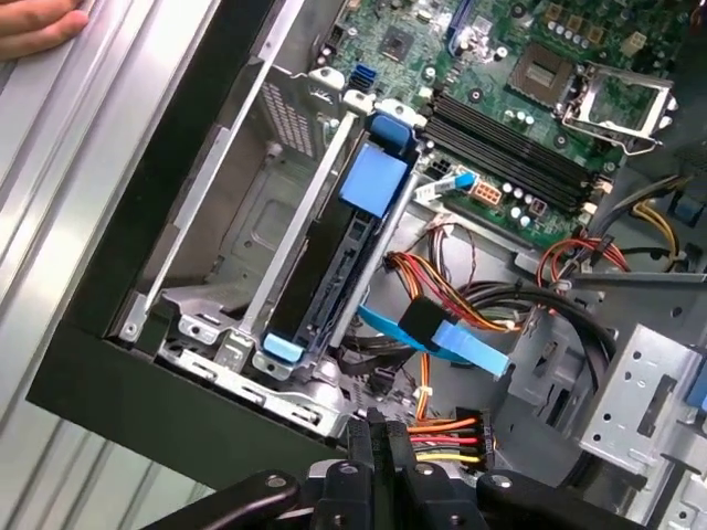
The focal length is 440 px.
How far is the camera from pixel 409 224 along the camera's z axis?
348mm

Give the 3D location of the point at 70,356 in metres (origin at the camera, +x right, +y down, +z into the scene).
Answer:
(-0.113, 0.034, 0.173)

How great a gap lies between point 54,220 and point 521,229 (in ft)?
1.21

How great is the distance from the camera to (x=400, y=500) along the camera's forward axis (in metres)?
0.11

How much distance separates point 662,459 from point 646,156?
0.24 meters

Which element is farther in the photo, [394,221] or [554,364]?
[554,364]

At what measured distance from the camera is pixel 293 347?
189mm

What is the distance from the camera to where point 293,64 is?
29.7cm

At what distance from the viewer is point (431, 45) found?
13.27 inches

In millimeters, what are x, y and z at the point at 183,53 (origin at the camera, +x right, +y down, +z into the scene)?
(-135, -173, 345)

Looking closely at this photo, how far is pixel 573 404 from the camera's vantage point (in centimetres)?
33.5

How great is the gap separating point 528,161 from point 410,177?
0.18 metres

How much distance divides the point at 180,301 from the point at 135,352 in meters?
0.03

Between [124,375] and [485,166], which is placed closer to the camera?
[124,375]

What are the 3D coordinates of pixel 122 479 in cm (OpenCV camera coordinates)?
(-11.8, 10.7, 22.0)

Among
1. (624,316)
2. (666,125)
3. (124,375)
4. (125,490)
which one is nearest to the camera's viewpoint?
(124,375)

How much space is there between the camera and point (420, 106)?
332 millimetres

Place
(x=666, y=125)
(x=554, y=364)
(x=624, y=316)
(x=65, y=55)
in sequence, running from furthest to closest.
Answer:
(x=65, y=55)
(x=666, y=125)
(x=554, y=364)
(x=624, y=316)

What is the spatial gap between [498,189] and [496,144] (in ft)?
0.11

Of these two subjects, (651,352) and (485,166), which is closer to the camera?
(651,352)

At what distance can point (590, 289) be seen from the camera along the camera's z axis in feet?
1.00

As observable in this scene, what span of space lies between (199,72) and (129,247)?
2.97 inches

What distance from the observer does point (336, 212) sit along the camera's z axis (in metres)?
0.20
